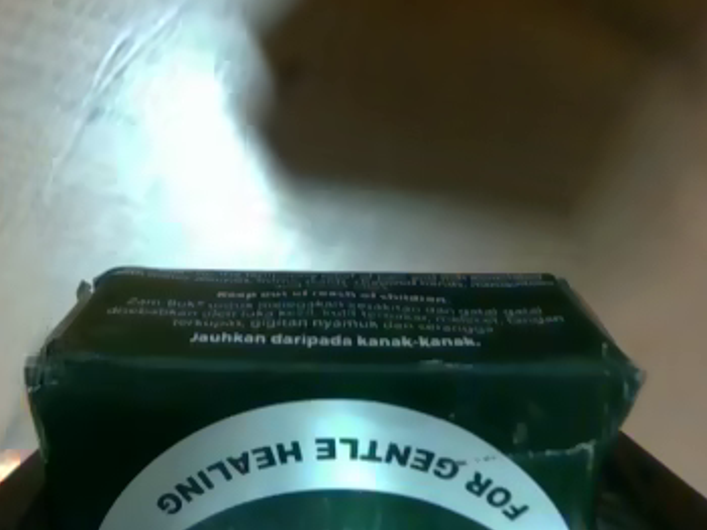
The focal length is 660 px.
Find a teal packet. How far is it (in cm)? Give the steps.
Position in the image: (322, 431)
Endpoints: (37, 430), (617, 430)
Size in pixels = 617 - 37 = 580 px
Real size: about 5.9 cm
Distance from the camera = focal length * real size / size in pixels = 660 * 5.9 / 580 = 6.7 cm
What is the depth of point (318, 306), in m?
0.077
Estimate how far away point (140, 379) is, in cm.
6.4
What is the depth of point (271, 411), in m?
0.064
